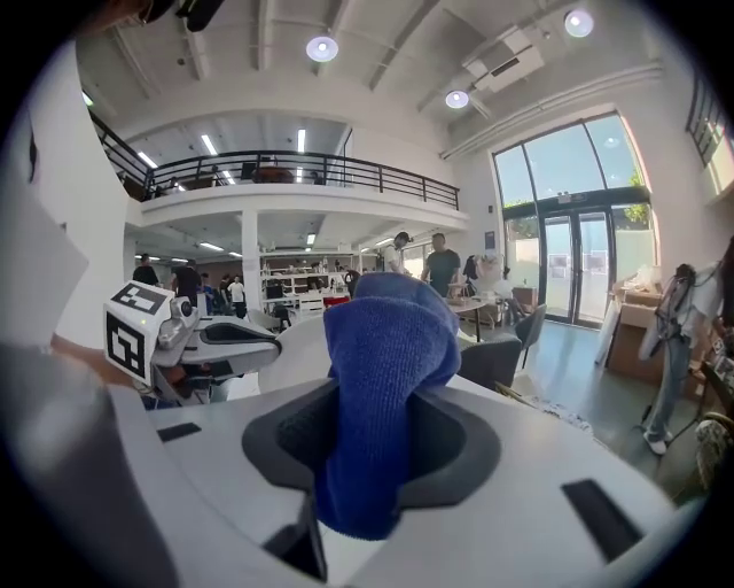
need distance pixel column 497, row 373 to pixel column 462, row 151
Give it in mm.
6040 mm

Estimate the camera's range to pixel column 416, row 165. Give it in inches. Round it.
160 in

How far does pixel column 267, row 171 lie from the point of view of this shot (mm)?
2901 mm

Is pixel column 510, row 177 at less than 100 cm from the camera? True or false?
false

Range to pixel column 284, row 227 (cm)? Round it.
424 cm

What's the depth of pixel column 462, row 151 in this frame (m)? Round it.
3.89 m

